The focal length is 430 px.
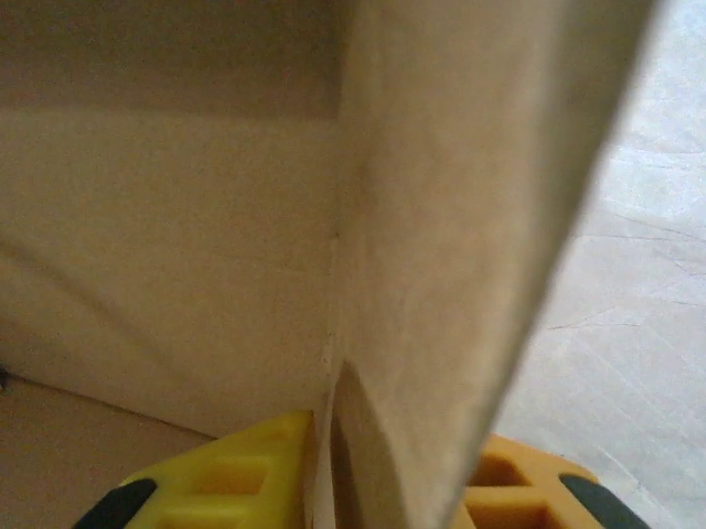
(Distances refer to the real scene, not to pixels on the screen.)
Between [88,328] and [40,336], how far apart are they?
0.03 m

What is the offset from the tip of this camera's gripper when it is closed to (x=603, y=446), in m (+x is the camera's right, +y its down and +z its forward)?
(0.078, 0.021, 0.040)

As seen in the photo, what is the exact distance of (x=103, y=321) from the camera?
0.397 feet

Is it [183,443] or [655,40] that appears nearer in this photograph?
[183,443]

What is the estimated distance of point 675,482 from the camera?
0.412ft

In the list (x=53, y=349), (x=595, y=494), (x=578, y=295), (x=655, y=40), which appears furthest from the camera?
(x=655, y=40)

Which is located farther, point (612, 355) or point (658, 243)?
point (658, 243)

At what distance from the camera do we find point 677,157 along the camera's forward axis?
192 millimetres

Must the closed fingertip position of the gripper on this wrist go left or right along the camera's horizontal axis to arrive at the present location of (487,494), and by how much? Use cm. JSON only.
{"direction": "right", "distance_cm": 1.7}

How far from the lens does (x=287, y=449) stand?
7.1cm

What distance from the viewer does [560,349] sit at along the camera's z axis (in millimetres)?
151

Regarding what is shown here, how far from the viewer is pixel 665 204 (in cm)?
17.9

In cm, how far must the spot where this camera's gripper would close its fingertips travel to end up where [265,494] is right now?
3.7

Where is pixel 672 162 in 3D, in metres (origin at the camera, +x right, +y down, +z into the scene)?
(0.144, -0.046, 0.191)

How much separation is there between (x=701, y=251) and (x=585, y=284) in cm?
4.7

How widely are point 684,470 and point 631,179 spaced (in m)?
0.12

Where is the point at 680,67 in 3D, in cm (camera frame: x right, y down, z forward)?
(17.4, -10.4, 22.5)

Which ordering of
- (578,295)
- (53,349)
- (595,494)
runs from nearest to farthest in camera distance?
1. (595,494)
2. (53,349)
3. (578,295)

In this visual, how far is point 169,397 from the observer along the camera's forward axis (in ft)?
0.45

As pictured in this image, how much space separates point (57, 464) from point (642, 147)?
10.49 inches

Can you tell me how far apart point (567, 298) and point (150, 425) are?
156 mm

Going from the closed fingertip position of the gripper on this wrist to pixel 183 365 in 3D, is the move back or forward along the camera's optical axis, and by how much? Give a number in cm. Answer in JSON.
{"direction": "forward", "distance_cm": 3.0}

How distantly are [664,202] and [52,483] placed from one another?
0.25 m

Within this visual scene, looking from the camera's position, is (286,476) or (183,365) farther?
(183,365)

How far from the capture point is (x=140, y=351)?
0.409 feet

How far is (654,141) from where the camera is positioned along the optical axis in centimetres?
19.9

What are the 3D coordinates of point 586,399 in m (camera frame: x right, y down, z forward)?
(0.078, 0.044, 0.141)
